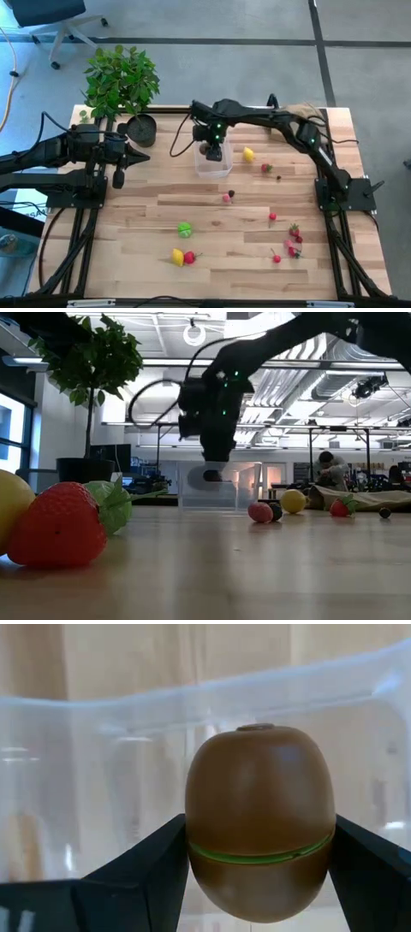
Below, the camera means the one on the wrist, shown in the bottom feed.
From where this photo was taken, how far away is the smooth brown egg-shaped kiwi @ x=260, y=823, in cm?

~8.0 cm

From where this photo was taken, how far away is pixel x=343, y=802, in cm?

~15.0 cm

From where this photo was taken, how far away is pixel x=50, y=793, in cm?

~19.1 cm

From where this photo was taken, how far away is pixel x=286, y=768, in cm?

~8.0 cm

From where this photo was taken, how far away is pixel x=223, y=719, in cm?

~16.0 cm

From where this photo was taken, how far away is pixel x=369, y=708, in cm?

~14.2 cm

